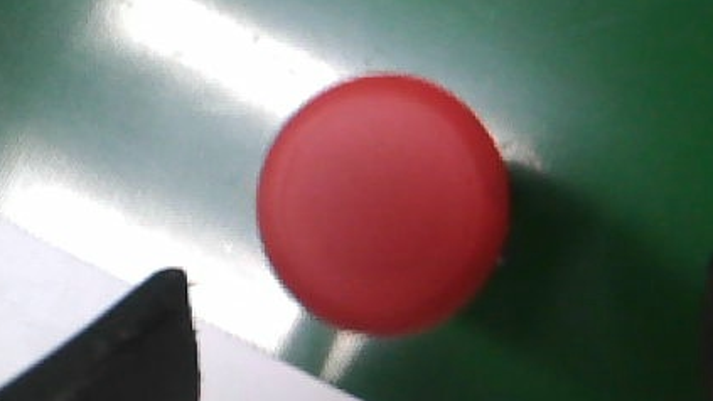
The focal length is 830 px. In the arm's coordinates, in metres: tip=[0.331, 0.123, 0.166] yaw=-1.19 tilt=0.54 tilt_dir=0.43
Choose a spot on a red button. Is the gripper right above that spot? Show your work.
Red button: at (383, 189)
Spot straight below the gripper: (463, 326)
Error right in the picture ≈ -0.010 m
Error up in the picture ≈ 0.019 m
Picture right, in the arm's axes = (cos(yaw), sin(yaw)) = (cos(-1.19), sin(-1.19)) = (0.372, -0.928)
Picture up, in the arm's axes = (-sin(yaw), cos(yaw)) = (0.928, 0.372)
Move = error right × picture right + error up × picture up = -0.010 × (0.372, -0.928) + 0.019 × (0.928, 0.372) = (0.014, 0.016) m
New position = tip + move = (0.331, 0.123) + (0.014, 0.016) = (0.345, 0.139) m
Length of the move = √(0.014² + 0.016²) = 0.021 m
Lined up (within 0.02 m)? 0.021 ≥ 0.02, so no
